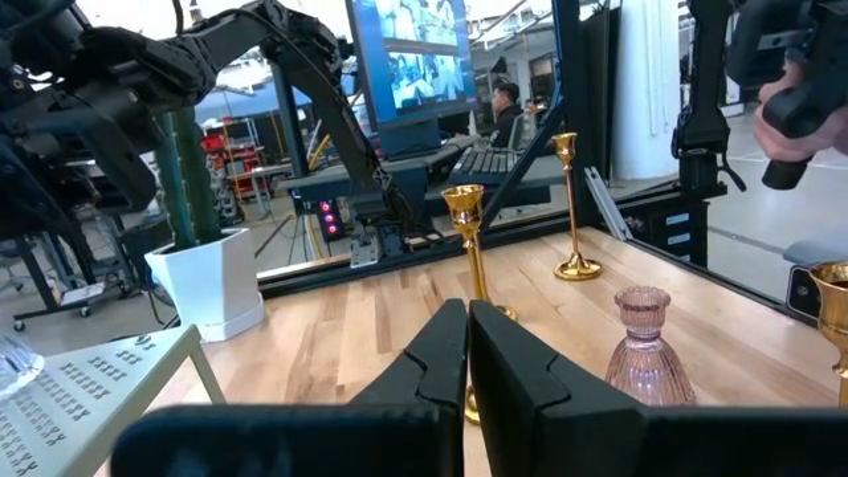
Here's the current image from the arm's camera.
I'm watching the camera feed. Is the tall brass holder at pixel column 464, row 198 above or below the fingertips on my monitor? Above
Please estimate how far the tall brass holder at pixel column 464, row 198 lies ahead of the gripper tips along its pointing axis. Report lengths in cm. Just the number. 23.8
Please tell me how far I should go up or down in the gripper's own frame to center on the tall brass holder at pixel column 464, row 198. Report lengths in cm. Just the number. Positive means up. -2.8
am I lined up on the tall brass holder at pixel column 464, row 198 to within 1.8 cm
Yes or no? No
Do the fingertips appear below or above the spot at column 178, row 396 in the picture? Above
